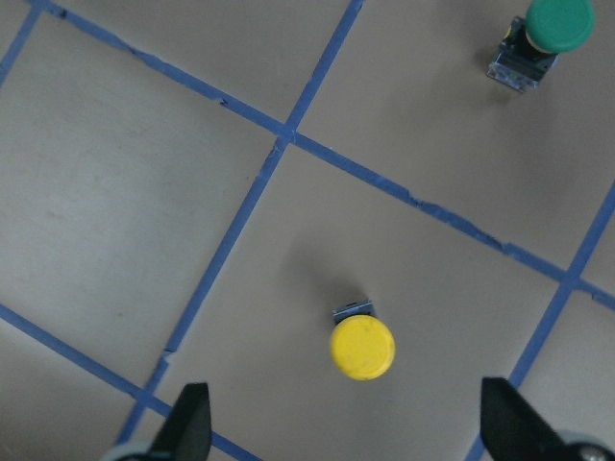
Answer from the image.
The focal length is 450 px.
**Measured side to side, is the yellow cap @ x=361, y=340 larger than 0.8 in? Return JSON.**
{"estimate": true}

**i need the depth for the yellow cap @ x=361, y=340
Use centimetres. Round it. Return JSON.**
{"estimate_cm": 27}

